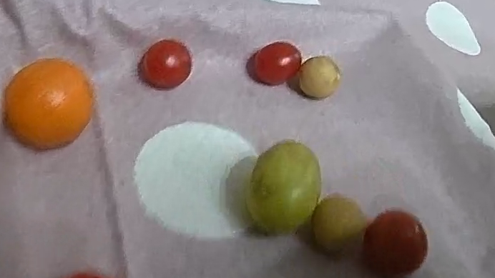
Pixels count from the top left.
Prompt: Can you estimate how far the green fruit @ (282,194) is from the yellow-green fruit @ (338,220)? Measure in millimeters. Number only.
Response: 29

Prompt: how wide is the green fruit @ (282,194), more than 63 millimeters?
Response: No.

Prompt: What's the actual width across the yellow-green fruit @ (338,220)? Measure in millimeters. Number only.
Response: 26

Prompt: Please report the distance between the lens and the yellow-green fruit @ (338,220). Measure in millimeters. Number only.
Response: 191

